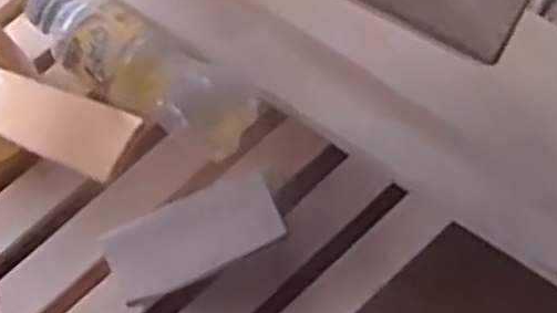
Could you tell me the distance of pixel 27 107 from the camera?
400 millimetres

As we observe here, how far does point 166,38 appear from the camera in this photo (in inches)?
22.73

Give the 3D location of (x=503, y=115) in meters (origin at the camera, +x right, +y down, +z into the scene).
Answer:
(0.147, -0.027, 0.571)

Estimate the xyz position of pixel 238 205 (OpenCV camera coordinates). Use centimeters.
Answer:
(-2.5, 3.0, 55.0)

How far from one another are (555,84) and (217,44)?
22.3cm

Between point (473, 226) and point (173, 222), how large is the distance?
7.89 inches

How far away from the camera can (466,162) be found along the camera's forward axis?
1.886 feet

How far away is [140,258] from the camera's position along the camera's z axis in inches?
21.19

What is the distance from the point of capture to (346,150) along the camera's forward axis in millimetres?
594

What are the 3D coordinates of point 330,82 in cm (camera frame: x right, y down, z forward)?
(3.5, -5.0, 58.1)

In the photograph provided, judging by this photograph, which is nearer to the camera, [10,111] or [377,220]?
[10,111]

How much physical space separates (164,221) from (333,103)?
138 mm

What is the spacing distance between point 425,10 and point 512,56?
112 millimetres

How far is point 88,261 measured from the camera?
0.598 metres

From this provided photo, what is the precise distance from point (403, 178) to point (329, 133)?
0.058m

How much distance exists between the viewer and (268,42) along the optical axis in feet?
1.895

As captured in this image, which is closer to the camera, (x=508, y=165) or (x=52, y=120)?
(x=52, y=120)

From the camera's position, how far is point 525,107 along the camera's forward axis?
22.44 inches

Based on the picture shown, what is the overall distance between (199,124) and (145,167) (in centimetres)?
4.7

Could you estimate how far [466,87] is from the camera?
1.877 feet

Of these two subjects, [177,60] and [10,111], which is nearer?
[10,111]
